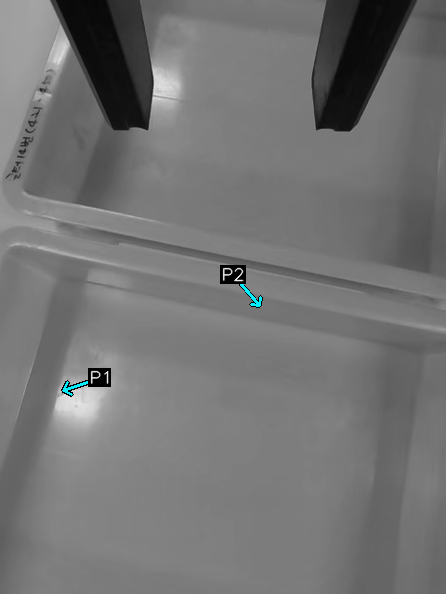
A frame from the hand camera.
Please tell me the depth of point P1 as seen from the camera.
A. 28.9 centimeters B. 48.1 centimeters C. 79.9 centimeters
A. 28.9 centimeters

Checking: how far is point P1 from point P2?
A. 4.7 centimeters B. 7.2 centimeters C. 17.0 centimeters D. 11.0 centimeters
C. 17.0 centimeters

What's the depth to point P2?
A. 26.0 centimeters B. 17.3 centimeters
A. 26.0 centimeters

